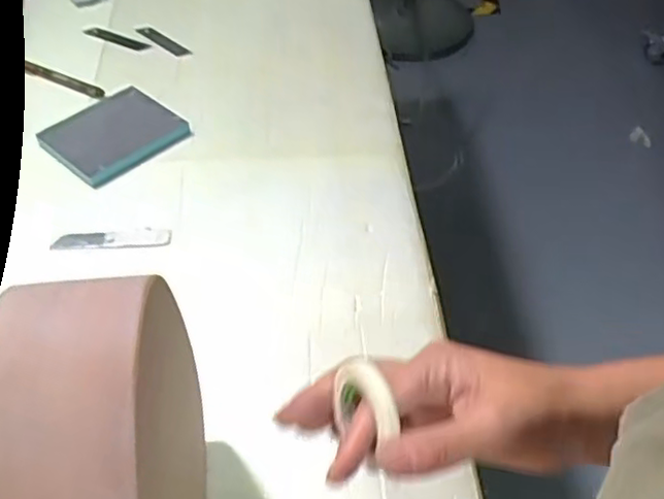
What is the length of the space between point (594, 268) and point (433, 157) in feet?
1.78

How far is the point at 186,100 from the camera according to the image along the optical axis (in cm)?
74.8

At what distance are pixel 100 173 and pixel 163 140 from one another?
0.07 m

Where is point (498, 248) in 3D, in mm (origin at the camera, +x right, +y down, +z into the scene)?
(448, -1, 1889)

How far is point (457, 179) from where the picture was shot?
1808mm

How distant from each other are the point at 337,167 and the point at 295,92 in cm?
11.7

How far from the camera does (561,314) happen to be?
74.47 inches

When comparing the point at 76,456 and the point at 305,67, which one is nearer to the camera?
the point at 76,456

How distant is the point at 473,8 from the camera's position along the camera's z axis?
2170mm

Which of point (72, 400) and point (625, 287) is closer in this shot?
point (72, 400)

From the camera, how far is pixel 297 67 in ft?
2.58

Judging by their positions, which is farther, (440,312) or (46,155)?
(46,155)

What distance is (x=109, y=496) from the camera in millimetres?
286

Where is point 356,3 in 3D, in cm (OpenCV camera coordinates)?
(3.2, -32.4, 92.5)

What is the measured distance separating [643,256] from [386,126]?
1.42m

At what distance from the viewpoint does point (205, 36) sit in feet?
2.73

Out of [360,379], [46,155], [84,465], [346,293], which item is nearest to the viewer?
[84,465]

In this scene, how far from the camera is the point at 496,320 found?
1.87m

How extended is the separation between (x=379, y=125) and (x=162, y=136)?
0.744ft

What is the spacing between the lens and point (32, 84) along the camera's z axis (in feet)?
2.60

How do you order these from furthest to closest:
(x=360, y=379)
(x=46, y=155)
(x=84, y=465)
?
(x=46, y=155) > (x=360, y=379) > (x=84, y=465)

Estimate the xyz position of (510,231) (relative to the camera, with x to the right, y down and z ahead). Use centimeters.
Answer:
(48.4, -4.9, 189.8)

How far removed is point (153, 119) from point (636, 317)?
1.59 meters
